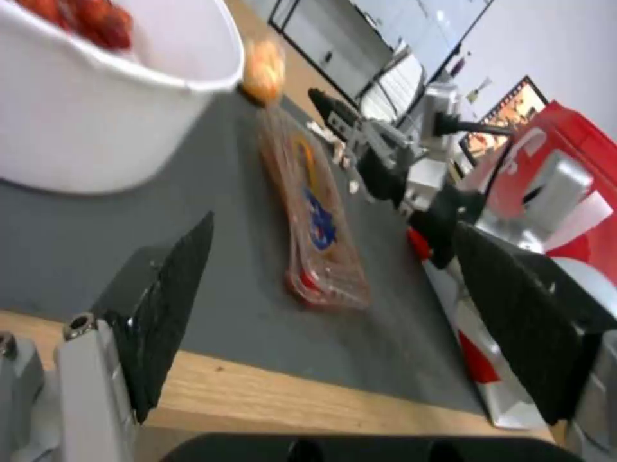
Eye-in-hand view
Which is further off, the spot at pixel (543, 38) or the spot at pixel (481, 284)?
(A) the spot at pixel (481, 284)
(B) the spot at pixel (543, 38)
(B)
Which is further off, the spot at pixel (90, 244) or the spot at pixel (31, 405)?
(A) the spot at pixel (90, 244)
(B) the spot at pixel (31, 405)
(A)
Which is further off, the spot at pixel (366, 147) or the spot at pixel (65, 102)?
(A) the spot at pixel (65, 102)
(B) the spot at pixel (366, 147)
(B)
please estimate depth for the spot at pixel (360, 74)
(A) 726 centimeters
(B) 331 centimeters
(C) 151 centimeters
(B)
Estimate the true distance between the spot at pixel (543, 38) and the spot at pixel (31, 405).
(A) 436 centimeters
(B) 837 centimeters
(A)
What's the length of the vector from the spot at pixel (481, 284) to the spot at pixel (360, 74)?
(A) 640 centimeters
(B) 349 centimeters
(B)
